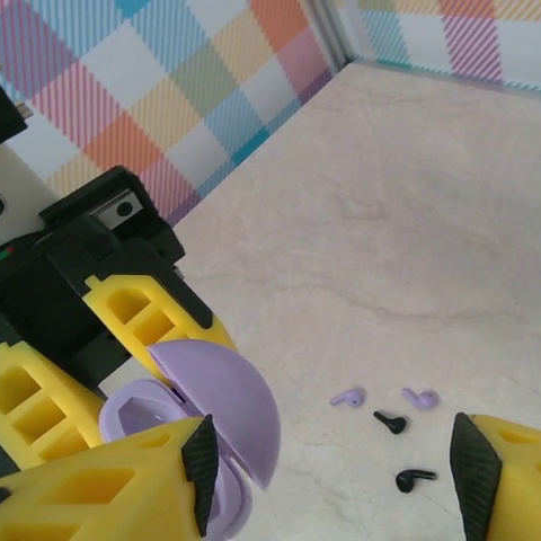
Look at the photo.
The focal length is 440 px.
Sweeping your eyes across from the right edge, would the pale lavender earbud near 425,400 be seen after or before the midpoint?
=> before
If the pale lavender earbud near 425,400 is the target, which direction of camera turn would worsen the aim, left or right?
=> left
